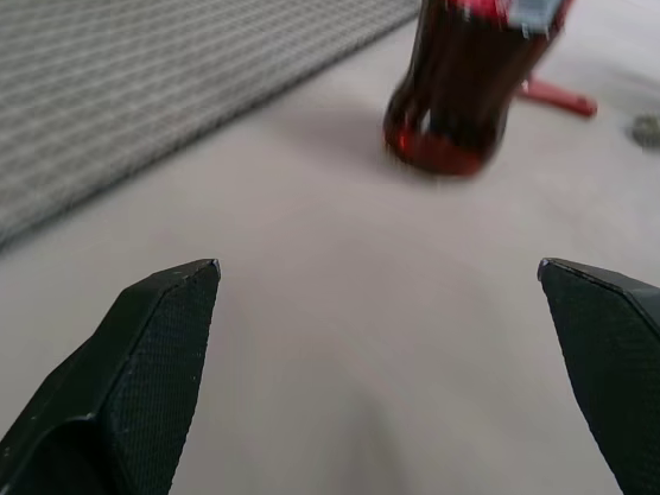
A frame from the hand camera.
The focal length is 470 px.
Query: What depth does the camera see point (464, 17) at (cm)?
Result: 17.4
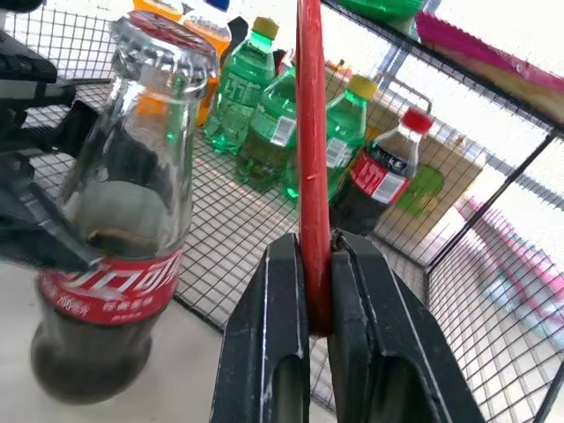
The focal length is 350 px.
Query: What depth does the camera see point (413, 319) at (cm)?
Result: 6.3
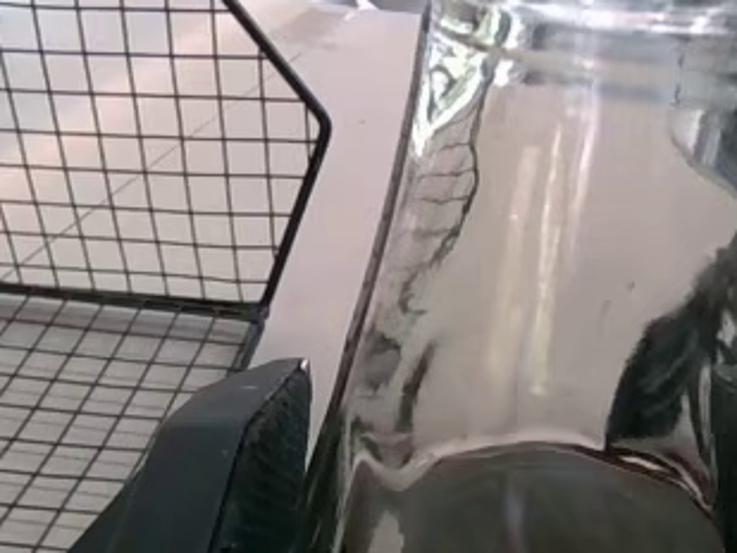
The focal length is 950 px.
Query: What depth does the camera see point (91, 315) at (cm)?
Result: 33.1
